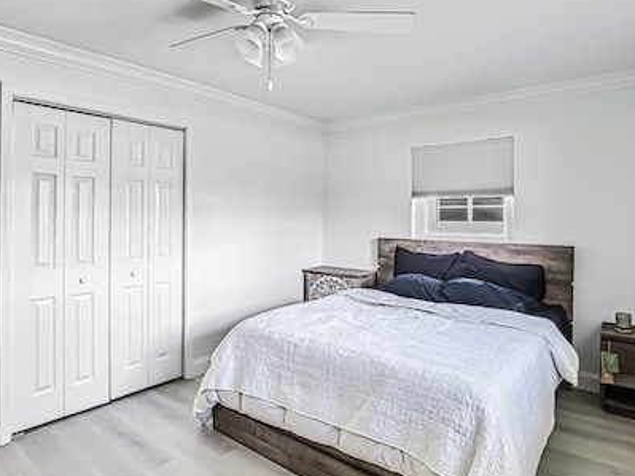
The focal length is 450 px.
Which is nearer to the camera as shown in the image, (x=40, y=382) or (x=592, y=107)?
(x=40, y=382)

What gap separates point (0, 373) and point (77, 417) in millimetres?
611

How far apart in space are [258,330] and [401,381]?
0.95 meters

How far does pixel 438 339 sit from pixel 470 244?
180 centimetres

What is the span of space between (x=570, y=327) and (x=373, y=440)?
238cm

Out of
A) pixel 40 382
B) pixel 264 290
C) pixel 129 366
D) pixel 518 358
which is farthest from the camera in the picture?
pixel 264 290

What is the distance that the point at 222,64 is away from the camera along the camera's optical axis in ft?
10.1

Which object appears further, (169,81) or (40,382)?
(169,81)

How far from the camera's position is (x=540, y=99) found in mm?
3713

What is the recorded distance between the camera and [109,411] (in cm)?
307

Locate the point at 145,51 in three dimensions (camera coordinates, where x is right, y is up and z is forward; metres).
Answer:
(-1.14, 1.23, 2.82)

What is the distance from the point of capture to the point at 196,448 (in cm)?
262

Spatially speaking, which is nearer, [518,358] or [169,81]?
[518,358]

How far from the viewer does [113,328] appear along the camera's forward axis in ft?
10.5

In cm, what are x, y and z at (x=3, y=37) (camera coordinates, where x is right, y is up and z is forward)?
(-182, 117, 244)

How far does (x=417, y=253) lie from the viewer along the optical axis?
427cm

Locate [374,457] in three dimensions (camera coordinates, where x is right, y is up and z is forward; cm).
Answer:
(25, -96, 204)

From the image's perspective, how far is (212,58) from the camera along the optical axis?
2960 millimetres

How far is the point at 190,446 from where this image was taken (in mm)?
2640

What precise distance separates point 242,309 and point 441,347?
225 cm

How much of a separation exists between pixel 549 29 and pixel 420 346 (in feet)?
6.31

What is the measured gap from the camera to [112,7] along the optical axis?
2193 millimetres

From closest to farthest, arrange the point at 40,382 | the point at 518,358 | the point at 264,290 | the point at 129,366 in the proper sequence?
the point at 518,358, the point at 40,382, the point at 129,366, the point at 264,290
